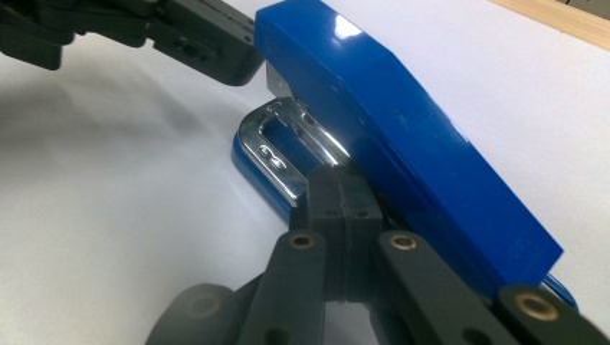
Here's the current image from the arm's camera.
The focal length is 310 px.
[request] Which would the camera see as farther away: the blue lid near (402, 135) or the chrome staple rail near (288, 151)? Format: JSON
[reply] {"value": "chrome staple rail"}
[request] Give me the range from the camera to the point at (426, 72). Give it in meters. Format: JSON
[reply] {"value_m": 0.178}
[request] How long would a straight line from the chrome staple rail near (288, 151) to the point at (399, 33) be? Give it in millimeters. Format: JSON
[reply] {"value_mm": 133}
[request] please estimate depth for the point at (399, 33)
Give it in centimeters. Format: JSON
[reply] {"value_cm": 20.0}
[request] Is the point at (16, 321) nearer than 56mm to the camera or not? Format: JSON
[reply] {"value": false}
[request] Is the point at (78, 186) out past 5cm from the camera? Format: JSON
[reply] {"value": true}
